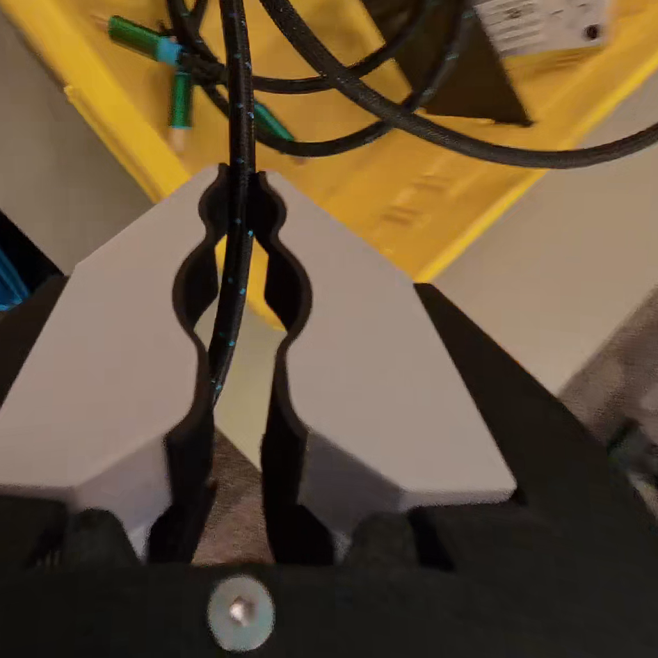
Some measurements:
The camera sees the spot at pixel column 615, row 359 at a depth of 162.0 centimetres.
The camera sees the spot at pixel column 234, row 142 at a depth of 12.8 centimetres.
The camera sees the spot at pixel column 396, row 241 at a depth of 25.6 centimetres.
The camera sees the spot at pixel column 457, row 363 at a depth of 8.6 centimetres.
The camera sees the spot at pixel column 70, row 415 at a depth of 7.0 centimetres.
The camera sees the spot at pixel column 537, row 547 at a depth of 6.8 centimetres.
